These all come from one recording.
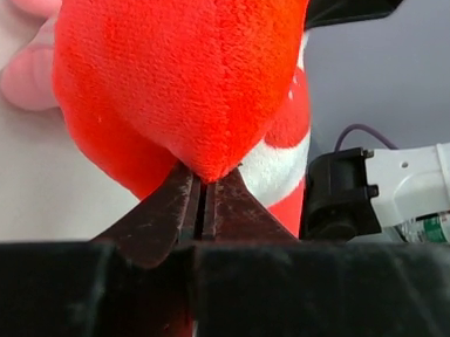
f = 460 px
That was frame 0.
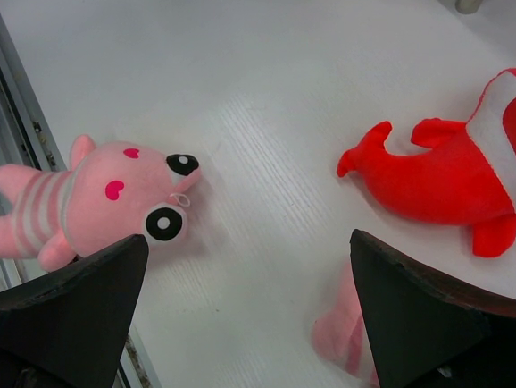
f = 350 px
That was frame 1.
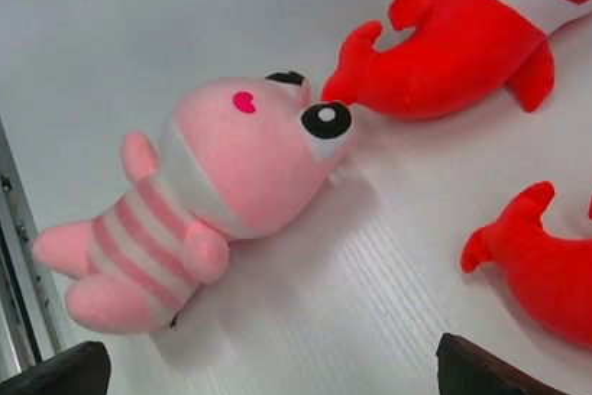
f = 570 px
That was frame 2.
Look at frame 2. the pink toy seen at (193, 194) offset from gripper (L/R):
left by 1.9 in
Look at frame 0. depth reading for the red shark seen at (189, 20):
4.5 in
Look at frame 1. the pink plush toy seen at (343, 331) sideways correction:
right by 2.6 in
